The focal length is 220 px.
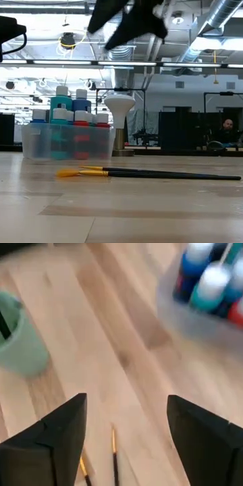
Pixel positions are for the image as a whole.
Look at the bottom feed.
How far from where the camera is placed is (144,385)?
0.29m

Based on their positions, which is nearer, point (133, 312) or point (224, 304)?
point (224, 304)

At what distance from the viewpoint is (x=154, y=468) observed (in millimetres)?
258

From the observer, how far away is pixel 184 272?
0.896 ft

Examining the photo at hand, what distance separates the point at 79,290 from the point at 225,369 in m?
0.25

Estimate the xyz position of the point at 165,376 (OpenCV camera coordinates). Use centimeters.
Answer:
(5.8, 1.7, 29.6)

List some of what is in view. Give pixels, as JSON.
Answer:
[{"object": "green cup", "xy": [0, 338]}]

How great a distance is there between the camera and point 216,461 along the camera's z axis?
6.8 cm

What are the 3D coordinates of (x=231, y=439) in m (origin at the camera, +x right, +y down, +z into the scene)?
(0.032, 0.022, 0.065)

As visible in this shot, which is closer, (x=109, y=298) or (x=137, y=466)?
(x=137, y=466)

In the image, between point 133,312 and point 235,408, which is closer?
point 235,408

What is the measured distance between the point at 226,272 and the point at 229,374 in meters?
0.13

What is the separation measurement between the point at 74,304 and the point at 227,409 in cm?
26.5

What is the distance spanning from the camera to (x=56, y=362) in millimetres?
314

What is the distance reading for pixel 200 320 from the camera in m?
0.27

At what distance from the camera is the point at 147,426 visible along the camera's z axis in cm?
27.6

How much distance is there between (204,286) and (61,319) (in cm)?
21.1

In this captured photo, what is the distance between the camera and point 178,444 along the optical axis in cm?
9.3
